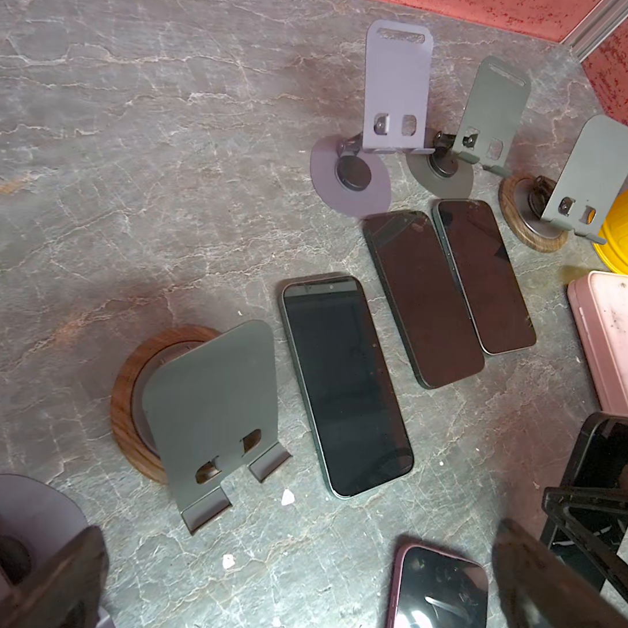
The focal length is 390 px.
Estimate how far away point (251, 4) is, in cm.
38.9
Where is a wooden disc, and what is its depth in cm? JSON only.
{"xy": [140, 456], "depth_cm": 22.3}
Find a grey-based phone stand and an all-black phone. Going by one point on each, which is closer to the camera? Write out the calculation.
Grey-based phone stand: pixel (2, 523), depth ≈ 20.0 cm
All-black phone: pixel (402, 240), depth ≈ 34.5 cm
Comparison: 20.0 < 34.5
Closer to the camera: grey-based phone stand
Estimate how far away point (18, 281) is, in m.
0.238
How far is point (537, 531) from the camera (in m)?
0.310
